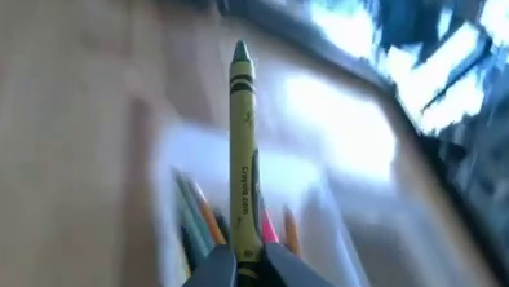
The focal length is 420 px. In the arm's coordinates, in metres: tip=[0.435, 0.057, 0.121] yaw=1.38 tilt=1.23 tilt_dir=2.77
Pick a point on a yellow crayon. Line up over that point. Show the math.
Yellow crayon: at (240, 149)
Spot straight below the gripper: (244, 258)
Error right in the picture ~ -0.008 m
Error up in the picture ~ 0.022 m
Picture right, in the arm's axes = (cos(yaw), sin(yaw)) = (cos(1.38), sin(1.38)) = (0.190, 0.982)
Picture up, in the arm's axes = (-sin(yaw), cos(yaw)) = (-0.982, 0.190)
Move = error right * picture right + error up * picture up = -0.008 * (0.190, 0.982) + 0.022 * (-0.982, 0.190) = (-0.023, -0.004) m
Goal = tip + move = (0.435, 0.057) + (-0.023, -0.004) = (0.412, 0.053) m
Distance to move = sqrt((-0.023)**2 + (-0.004)**2) = 0.023 m
Lined up before the move (within 0.02 m)? 0.023 >= 0.02, so no
